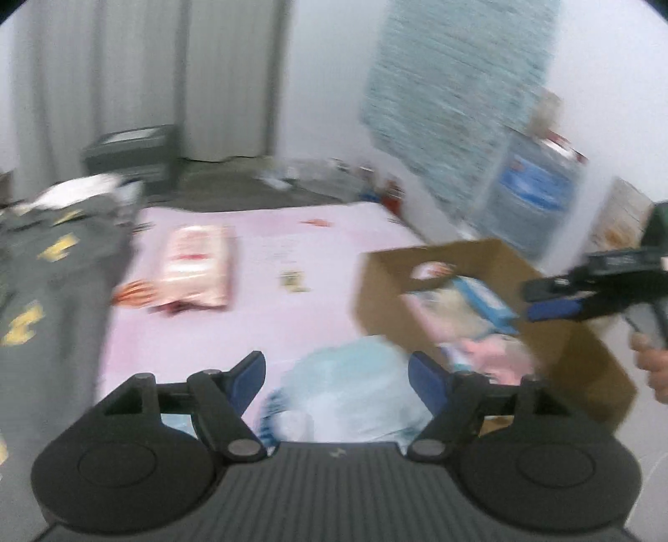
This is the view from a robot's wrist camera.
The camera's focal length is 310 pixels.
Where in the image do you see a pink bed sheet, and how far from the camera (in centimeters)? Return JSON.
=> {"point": [259, 317], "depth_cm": 44.6}
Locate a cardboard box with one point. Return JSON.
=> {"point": [376, 292]}
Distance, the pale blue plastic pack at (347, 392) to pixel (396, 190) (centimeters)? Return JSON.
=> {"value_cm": 163.6}
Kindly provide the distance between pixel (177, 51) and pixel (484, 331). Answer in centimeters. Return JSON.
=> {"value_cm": 233.0}
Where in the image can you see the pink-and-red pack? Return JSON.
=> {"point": [196, 267]}
